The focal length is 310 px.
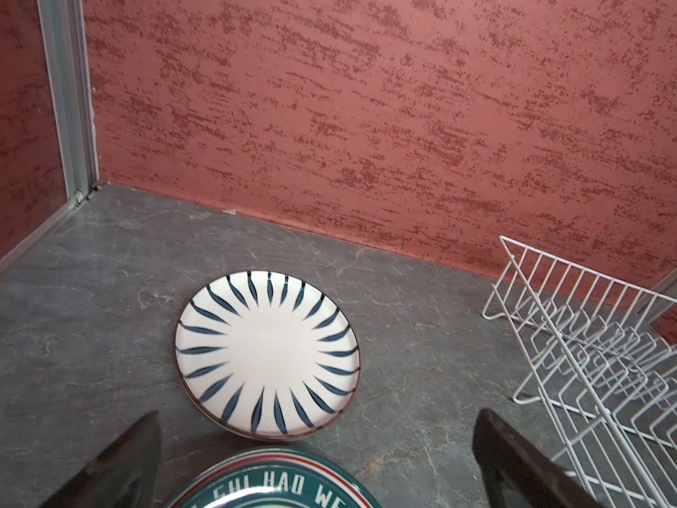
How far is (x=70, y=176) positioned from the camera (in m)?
0.452

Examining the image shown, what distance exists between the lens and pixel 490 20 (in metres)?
0.426

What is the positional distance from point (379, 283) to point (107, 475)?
18.29 inches

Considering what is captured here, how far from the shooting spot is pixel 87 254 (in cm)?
35.9

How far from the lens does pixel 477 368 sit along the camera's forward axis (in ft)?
1.467

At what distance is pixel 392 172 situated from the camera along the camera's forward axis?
0.539m

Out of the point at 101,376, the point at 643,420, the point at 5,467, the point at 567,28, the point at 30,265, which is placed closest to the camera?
the point at 5,467

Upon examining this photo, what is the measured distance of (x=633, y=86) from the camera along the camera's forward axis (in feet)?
1.635

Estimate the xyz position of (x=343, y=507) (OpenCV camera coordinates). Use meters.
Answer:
(0.003, 0.177, 0.238)

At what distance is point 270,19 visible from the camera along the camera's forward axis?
1.315ft

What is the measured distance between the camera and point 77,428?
0.235 meters

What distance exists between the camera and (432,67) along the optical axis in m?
0.451

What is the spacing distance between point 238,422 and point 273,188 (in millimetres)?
360

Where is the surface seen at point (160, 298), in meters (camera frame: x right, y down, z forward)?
(-0.206, 0.048, 0.349)

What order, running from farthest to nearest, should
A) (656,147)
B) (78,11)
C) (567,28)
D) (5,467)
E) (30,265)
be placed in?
(656,147), (567,28), (78,11), (30,265), (5,467)

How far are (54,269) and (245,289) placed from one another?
21.0 centimetres

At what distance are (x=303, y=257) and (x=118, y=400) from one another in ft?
0.977

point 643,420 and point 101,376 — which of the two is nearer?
point 101,376

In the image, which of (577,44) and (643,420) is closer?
(577,44)

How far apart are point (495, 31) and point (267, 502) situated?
55.8 cm

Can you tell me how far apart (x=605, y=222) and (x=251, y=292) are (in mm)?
685

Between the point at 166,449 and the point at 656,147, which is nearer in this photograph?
the point at 166,449

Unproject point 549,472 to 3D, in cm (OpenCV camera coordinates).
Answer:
(4.6, 4.4, 7.3)
